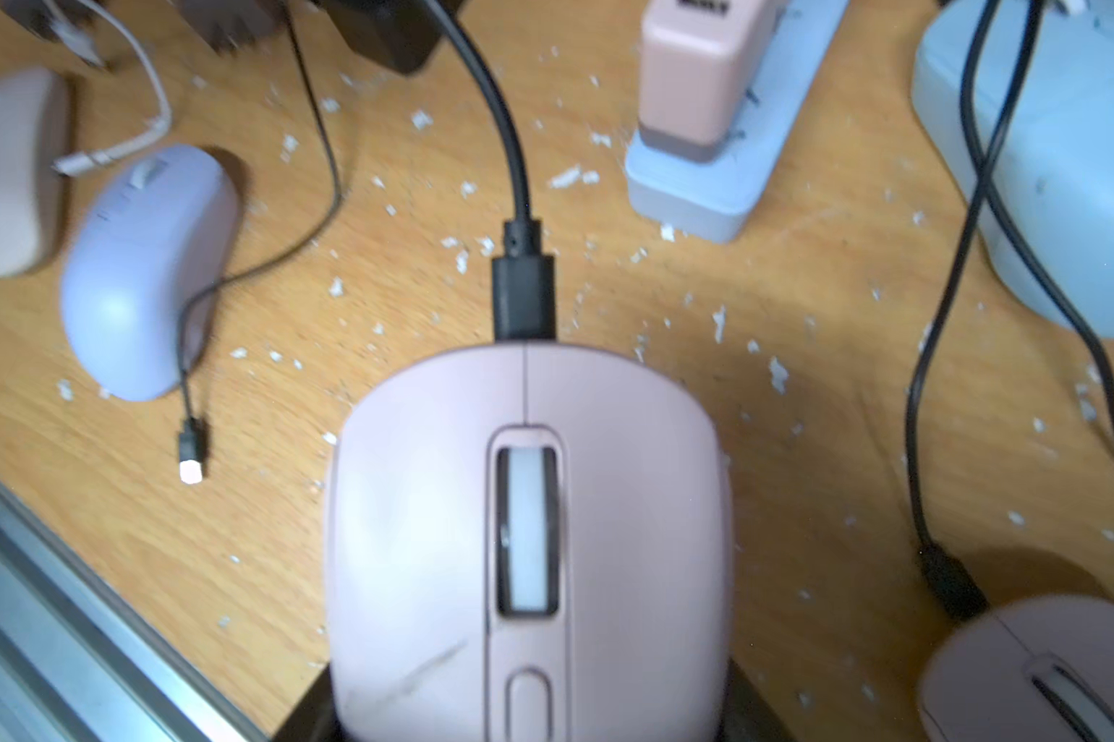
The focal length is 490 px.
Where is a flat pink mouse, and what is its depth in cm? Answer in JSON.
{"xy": [9, 172], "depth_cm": 24.2}
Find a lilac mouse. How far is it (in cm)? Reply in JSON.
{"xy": [147, 270], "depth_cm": 19.9}
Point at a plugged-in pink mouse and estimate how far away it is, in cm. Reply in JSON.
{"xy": [523, 577], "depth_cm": 6.1}
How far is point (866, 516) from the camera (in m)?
0.150
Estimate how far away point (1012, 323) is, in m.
0.150
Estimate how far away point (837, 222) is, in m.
0.168
